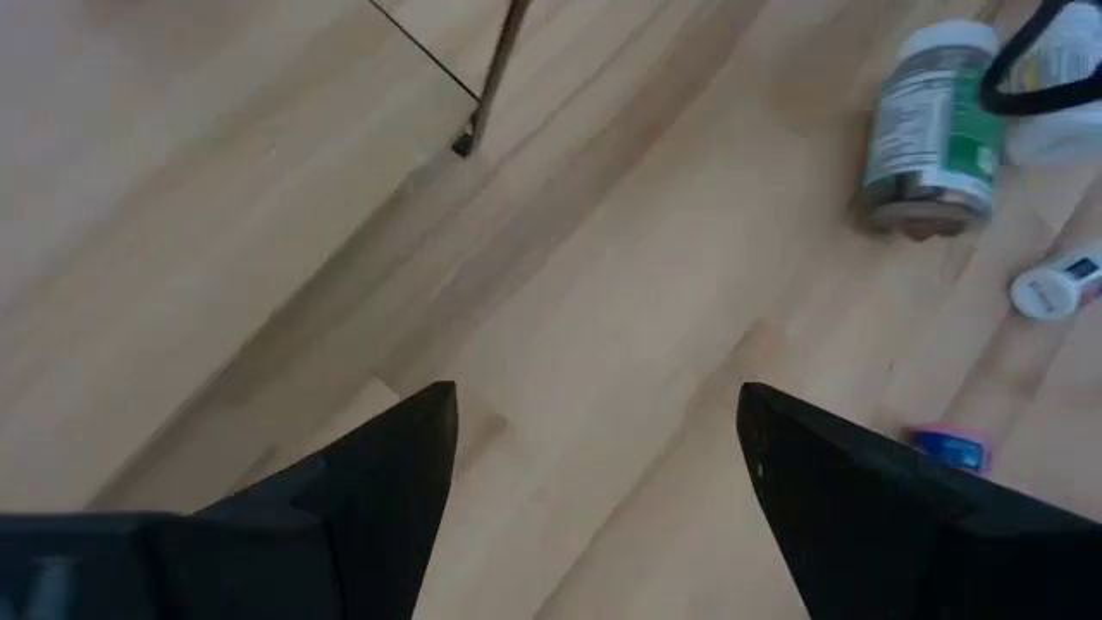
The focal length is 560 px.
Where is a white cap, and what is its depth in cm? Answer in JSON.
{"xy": [1042, 290], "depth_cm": 35.0}
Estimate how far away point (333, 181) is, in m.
0.222
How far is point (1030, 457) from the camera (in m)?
0.360
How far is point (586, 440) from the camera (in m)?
0.285
